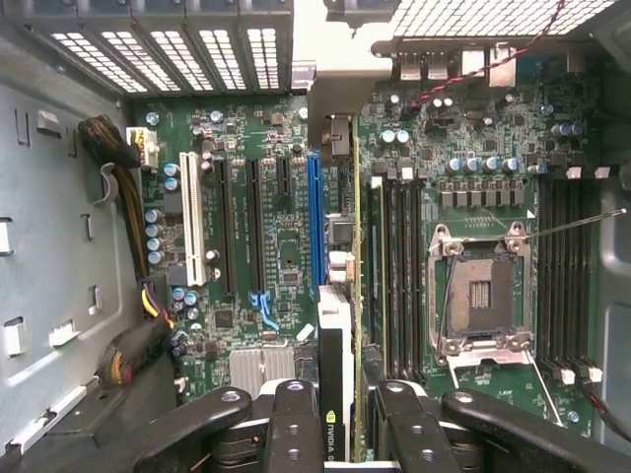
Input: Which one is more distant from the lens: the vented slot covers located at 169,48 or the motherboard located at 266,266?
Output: The motherboard.
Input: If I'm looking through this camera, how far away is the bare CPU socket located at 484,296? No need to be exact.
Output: That's 28 cm.
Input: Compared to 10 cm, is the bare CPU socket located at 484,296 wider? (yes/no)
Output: no
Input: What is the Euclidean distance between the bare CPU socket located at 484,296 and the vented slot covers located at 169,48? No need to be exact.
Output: It comes to 25 cm.
